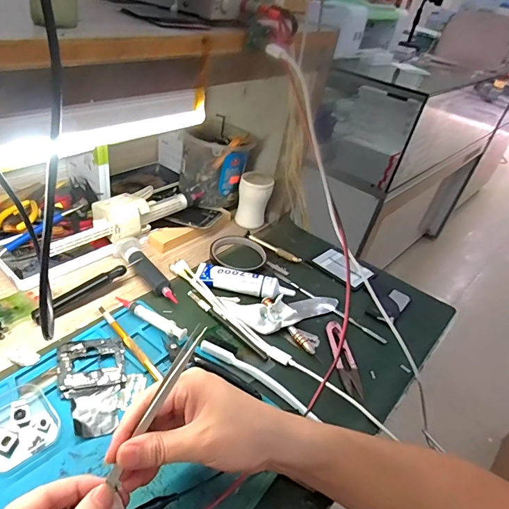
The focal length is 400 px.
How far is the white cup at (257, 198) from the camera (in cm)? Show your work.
Endpoints: (260, 173), (244, 229)
Physical size: about 9.7 cm
Apparent size = sqrt((260 - 244)^2 + (229 - 173)^2) = 58 px
Depth = focal length * physical size / apparent size = 400 * 9.7 / 58 = 66.9 cm
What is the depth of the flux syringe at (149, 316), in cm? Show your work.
Endpoints: (119, 298), (186, 338)
Physical size: about 9.2 cm
Apparent size = sqrt((186 - 119)^2 + (338 - 298)^2) = 78 px
Depth = focal length * physical size / apparent size = 400 * 9.2 / 78 = 47.2 cm
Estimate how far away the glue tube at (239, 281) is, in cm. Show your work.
Endpoints: (196, 272), (294, 294)
Physical size: about 13.7 cm
Apparent size = sqrt((294 - 196)^2 + (294 - 272)^2) = 100 px
Depth = focal length * physical size / apparent size = 400 * 13.7 / 100 = 54.8 cm
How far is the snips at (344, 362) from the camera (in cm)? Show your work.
Endpoints: (330, 321), (357, 399)
Physical size: about 9.7 cm
Apparent size = sqrt((357 - 330)^2 + (399 - 321)^2) = 83 px
Depth = focal length * physical size / apparent size = 400 * 9.7 / 83 = 46.7 cm
